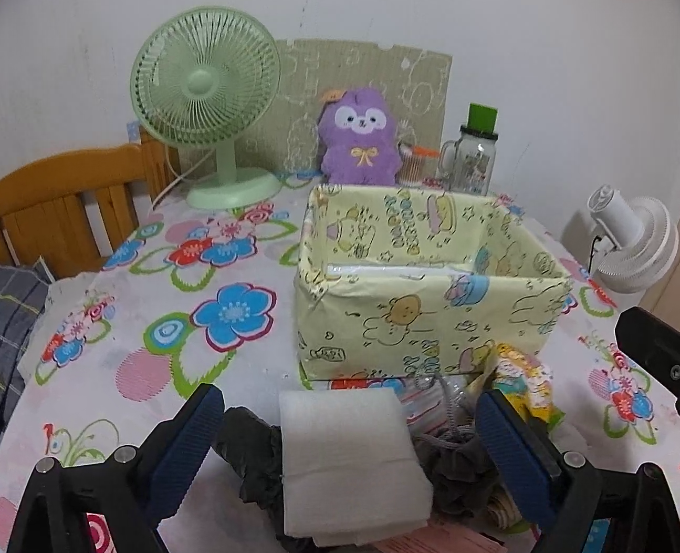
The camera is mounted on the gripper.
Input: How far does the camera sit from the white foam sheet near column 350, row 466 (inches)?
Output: approx. 5.3 in
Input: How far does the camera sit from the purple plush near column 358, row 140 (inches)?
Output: approx. 20.2 in
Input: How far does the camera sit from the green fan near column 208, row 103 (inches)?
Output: approx. 14.3 in
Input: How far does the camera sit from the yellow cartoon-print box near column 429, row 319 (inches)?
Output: approx. 7.7 in
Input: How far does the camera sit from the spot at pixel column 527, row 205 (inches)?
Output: approx. 28.4 in
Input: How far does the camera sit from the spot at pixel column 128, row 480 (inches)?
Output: approx. 2.1 in
